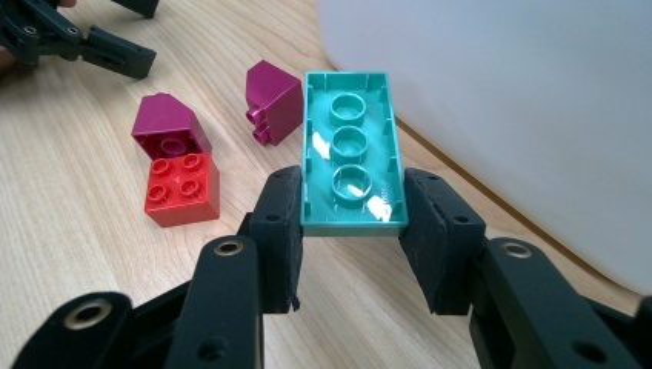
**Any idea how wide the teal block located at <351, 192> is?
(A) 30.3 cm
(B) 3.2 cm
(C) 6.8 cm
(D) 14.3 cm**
B

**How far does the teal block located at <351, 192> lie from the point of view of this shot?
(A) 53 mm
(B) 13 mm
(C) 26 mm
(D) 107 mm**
D

